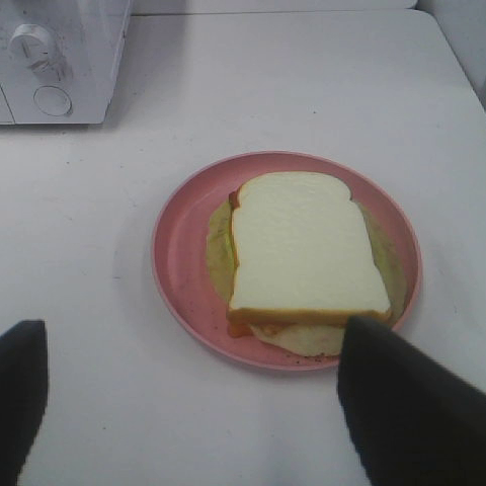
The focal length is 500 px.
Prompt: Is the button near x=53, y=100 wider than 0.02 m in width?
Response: Yes.

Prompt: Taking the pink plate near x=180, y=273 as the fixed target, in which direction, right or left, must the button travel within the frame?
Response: Right.

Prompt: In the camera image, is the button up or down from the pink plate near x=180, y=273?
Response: Up.

